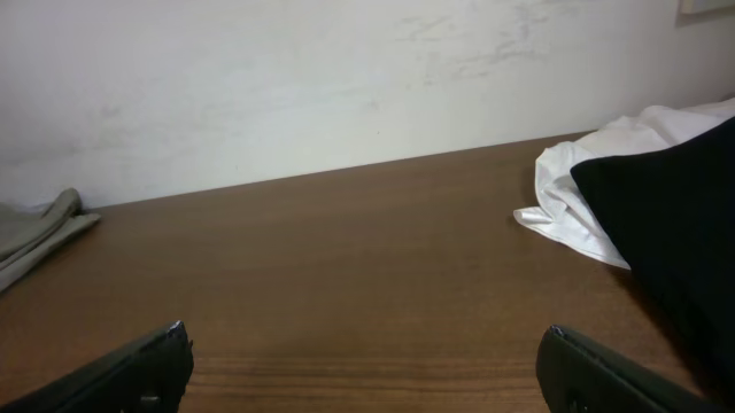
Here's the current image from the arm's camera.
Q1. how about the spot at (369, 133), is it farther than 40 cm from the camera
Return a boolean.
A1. true

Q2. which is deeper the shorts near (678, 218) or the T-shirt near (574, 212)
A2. the T-shirt

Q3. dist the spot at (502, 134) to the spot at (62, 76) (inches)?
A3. 29.0 in

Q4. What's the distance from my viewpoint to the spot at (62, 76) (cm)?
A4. 62.1 cm

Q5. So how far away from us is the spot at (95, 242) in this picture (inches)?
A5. 24.1 in

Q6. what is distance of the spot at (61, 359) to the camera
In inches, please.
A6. 15.0 in

